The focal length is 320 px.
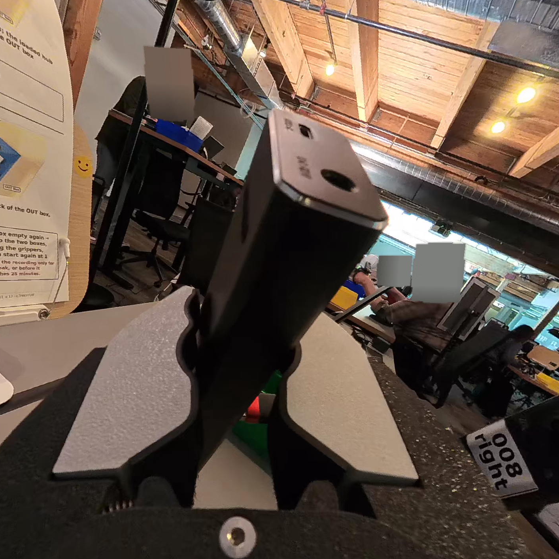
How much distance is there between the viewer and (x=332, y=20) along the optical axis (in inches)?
178.86

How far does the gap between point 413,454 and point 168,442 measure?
0.168 ft

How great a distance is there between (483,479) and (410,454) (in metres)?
0.013

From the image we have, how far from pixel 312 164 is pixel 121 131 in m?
3.131

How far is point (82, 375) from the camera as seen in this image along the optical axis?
0.075 meters

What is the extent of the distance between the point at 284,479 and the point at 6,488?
1.316 feet

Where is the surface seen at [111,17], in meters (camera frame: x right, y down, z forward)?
(-2.257, -3.406, 4.386)

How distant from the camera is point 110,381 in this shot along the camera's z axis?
0.074 metres

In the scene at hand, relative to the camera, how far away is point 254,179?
7.5 centimetres

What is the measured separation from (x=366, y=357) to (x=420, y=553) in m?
0.051

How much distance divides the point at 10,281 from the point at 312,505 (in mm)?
374

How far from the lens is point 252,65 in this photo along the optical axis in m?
4.834

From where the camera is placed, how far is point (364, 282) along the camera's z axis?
2668 millimetres

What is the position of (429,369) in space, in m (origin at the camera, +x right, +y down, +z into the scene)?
(0.917, 0.582, 2.061)

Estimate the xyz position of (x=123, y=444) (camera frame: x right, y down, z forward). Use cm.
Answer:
(-3.3, 3.5, 6.0)

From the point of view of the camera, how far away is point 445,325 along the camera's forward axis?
5.996 feet

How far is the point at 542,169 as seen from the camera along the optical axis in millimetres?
5353

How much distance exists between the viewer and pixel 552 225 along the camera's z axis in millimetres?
5419
